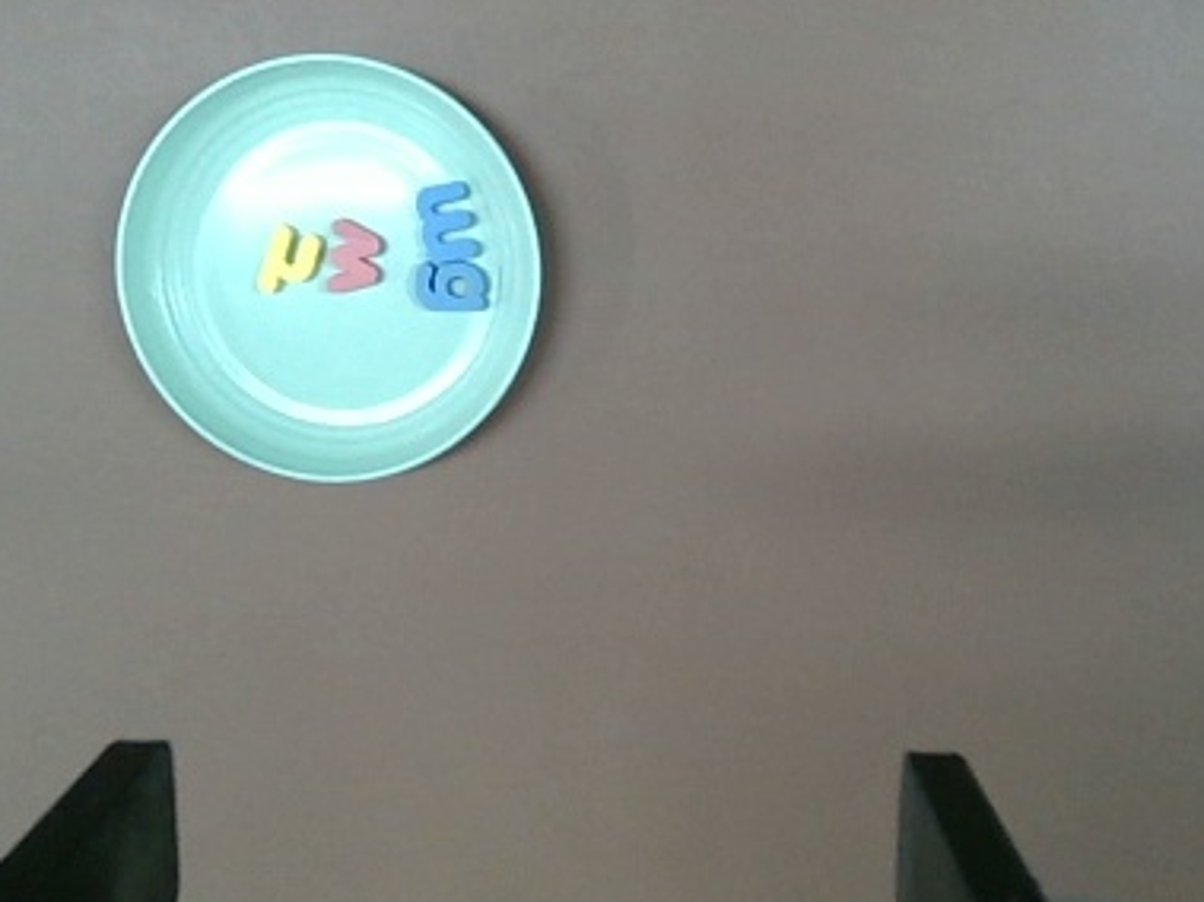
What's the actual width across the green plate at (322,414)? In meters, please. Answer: Side to side, the width of the green plate at (322,414) is about 0.201 m.
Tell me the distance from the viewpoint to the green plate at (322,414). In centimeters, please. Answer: The green plate at (322,414) is at a depth of 60.1 cm.
